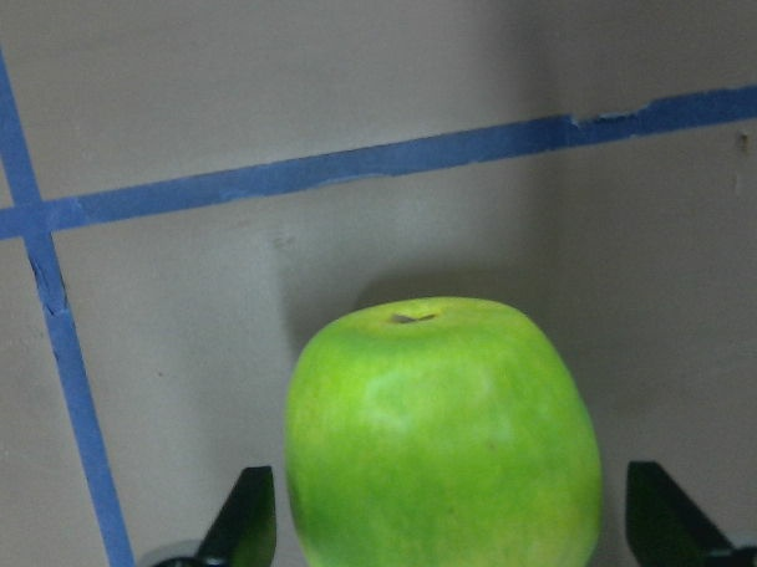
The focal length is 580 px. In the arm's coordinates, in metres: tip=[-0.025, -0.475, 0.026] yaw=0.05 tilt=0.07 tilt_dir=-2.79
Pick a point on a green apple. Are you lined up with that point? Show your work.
Green apple: pixel (441, 448)
Going straight down, the gripper lands at: (446, 477)
Error right in the image: about -0.001 m
Error up in the image: about 0.021 m
Image right, in the arm's axes = (cos(yaw), sin(yaw)) = (cos(0.05), sin(0.05)) = (0.999, 0.050)
Image up, in the arm's axes = (-sin(yaw), cos(yaw)) = (-0.050, 0.999)
Move = error right * image right + error up * image up = -0.001 * (0.999, 0.050) + 0.021 * (-0.050, 0.999) = (-0.002, 0.021) m
Target = tip + move = (-0.025, -0.475) + (-0.002, 0.021) = (-0.027, -0.454) m
Length of the move = sqrt((-0.002)^2 + 0.021^2) = 0.021 m
Lined up (within 0.02 m)? 0.021 >= 0.02, so no
